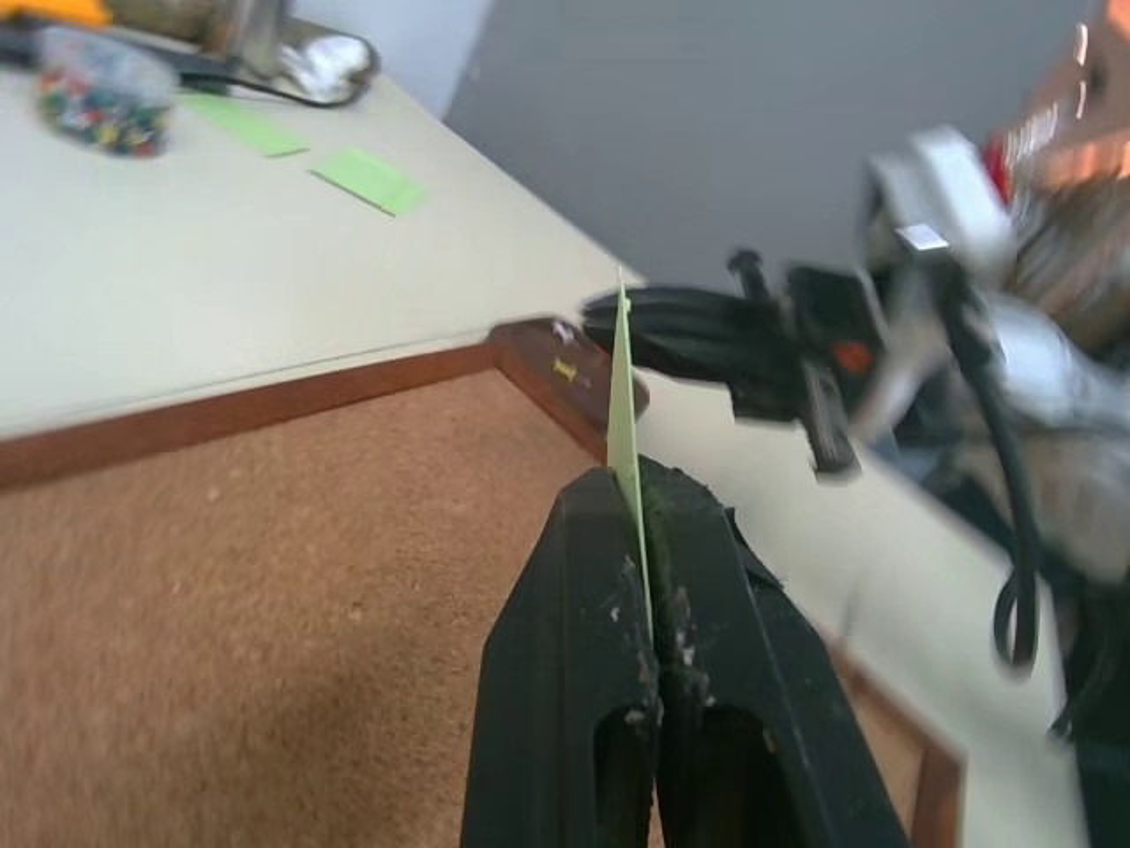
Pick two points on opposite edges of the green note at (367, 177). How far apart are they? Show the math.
Physical size: about 6.8 cm
Edge pixels: (332, 158), (417, 203)
Apparent size = sqrt((417 - 332)^2 + (203 - 158)^2) = 96 px
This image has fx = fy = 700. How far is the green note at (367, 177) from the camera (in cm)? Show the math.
Distance from the camera = focal length * physical size / apparent size = 700 * 6.8 / 96 = 49.6 cm
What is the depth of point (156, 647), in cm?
17.0
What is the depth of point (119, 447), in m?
0.21
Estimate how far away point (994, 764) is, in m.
0.34
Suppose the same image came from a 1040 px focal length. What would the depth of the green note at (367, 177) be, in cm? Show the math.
Distance from the camera = focal length * physical size / apparent size = 1040 * 6.8 / 96 = 73.7 cm
